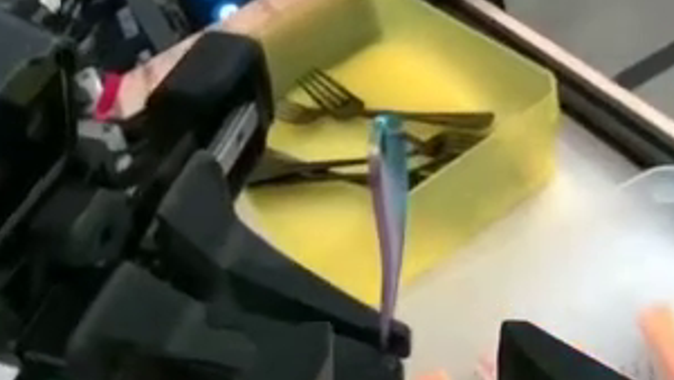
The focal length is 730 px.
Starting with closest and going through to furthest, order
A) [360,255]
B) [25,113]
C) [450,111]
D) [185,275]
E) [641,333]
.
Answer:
[25,113] → [185,275] → [641,333] → [360,255] → [450,111]

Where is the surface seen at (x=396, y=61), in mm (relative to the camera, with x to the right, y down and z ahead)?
(48, -103, 603)

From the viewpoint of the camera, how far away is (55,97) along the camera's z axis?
0.18 meters

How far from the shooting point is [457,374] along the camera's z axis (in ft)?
1.24

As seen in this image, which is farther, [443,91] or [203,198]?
[443,91]

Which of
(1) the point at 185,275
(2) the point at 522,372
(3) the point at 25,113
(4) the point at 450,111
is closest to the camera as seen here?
(2) the point at 522,372

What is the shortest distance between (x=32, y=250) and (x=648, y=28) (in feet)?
6.17

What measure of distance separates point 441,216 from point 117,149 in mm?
234

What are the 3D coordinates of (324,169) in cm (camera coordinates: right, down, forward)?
(-0.9, -1.4, 52.8)

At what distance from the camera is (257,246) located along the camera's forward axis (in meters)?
0.20

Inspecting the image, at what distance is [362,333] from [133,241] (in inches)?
2.70

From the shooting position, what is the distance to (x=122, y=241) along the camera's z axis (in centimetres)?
19.8

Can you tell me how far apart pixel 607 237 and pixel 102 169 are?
0.27 m

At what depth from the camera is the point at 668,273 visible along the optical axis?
0.37m

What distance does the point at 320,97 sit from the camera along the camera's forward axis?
1.975ft

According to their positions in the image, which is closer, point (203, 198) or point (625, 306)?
point (203, 198)

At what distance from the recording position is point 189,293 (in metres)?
0.21

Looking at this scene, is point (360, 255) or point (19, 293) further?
point (360, 255)

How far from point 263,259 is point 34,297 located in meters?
0.06

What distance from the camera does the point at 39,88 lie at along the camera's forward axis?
0.17 metres

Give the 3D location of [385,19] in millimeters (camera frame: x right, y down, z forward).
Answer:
(40, -139, 614)

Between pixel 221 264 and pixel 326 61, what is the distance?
446 mm

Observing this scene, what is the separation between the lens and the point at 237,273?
0.20 meters
